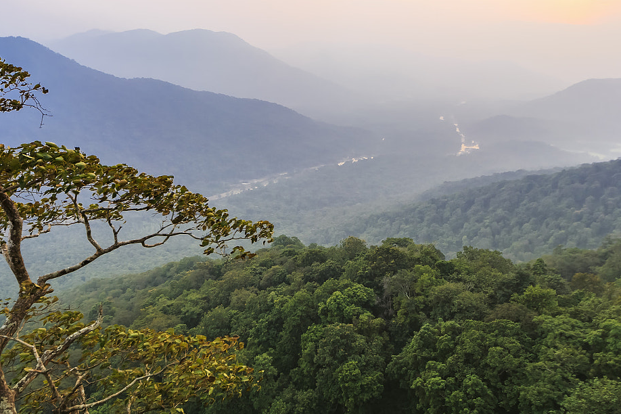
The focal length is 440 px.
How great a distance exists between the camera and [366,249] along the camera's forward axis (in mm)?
32860

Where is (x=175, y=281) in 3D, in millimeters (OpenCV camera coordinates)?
(-13730, 7739, 45622)

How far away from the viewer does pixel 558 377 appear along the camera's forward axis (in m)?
14.9

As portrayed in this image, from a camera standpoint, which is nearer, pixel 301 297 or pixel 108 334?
pixel 108 334

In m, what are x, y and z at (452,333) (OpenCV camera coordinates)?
(6.02, 5.41, 18.58)

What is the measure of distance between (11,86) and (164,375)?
6.09 metres

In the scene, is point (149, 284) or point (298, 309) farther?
point (149, 284)

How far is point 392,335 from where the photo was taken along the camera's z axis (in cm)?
2253

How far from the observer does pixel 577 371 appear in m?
15.9

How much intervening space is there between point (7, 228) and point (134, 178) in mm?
3565

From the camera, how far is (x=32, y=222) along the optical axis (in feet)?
24.5

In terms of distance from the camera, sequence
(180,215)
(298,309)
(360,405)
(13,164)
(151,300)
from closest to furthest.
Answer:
1. (13,164)
2. (180,215)
3. (360,405)
4. (298,309)
5. (151,300)

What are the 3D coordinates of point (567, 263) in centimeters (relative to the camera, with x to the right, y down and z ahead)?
(2840, 632, 4807)

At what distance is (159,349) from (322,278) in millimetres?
21759

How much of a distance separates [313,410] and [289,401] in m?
1.12

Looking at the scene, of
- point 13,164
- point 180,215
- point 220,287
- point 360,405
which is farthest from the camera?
point 220,287

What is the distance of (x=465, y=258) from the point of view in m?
30.7

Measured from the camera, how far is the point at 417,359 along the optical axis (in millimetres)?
18394

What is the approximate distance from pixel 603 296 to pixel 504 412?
14.2 m

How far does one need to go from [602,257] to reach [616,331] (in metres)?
35.9

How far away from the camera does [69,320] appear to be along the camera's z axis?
746 centimetres

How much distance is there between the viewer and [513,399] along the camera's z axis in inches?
599

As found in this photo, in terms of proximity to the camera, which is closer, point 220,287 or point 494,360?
point 494,360
